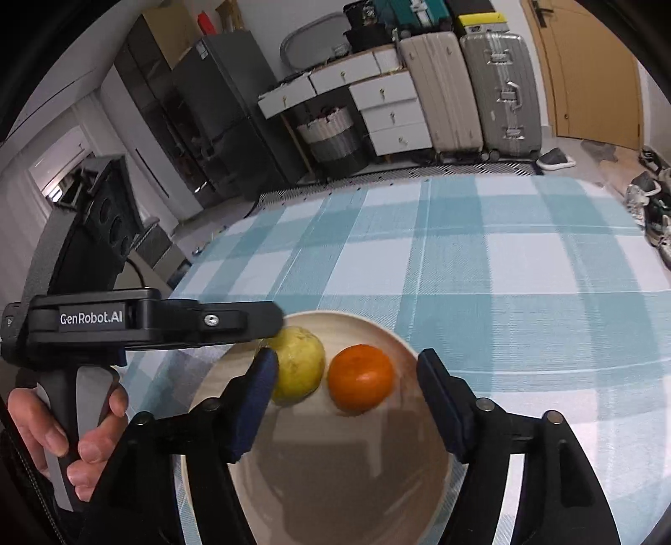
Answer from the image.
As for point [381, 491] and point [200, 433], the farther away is point [381, 491].
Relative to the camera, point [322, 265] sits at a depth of twenty-six centimetres.
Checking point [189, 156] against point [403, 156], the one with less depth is point [403, 156].
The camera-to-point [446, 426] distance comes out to eight centimetres.
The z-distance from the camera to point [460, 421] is seven centimetres.
